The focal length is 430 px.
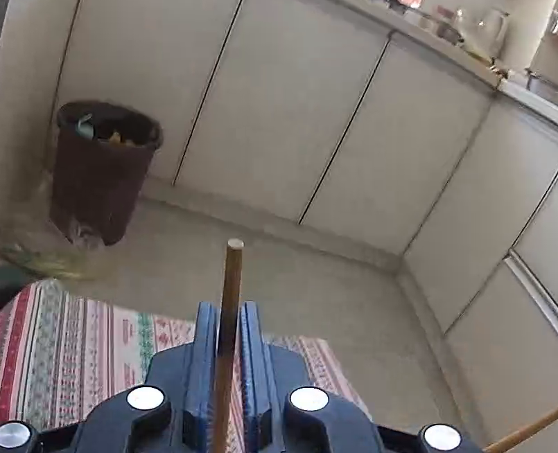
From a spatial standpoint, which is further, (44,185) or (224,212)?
(224,212)

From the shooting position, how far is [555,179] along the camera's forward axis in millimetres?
894

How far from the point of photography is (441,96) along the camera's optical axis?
115.7 centimetres

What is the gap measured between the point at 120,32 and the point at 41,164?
417 mm

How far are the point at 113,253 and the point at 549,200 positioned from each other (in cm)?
108.8

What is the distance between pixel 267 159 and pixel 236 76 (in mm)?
258

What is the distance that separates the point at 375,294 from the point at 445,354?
0.319 meters

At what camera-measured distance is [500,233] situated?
1.044 meters

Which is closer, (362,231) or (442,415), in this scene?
(442,415)

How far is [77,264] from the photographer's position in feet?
2.875

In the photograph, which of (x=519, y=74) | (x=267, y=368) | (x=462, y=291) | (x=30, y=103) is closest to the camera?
(x=267, y=368)

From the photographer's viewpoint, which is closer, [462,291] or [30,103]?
[30,103]

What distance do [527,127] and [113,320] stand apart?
110.7 centimetres

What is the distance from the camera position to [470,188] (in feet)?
3.959

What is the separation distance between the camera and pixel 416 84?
1.128m

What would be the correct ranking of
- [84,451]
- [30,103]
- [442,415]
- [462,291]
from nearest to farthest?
[84,451] < [30,103] < [442,415] < [462,291]

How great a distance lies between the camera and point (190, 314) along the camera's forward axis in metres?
0.950

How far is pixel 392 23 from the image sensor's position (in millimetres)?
1021

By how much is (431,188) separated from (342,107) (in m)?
0.418

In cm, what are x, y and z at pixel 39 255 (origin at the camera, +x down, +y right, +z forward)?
(6.9, -52.1, 83.4)

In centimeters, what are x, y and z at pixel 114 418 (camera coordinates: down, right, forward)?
(3.6, -2.9, 6.9)

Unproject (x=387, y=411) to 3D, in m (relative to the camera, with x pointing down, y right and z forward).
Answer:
(0.445, 0.269, 0.944)

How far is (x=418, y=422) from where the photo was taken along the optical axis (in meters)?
0.947
